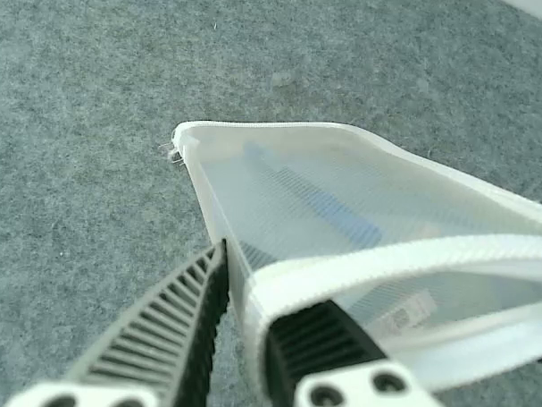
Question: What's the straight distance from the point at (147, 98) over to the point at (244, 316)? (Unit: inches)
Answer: 10.0 inches.

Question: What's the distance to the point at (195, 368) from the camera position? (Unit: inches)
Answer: 3.6 inches.

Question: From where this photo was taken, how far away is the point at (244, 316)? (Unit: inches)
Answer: 4.2 inches.

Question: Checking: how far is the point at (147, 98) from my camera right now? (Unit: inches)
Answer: 12.5 inches.

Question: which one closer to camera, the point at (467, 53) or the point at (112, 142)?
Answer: The point at (112, 142).

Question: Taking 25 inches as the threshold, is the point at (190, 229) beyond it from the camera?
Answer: No.

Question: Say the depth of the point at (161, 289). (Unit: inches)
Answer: 4.3 inches.

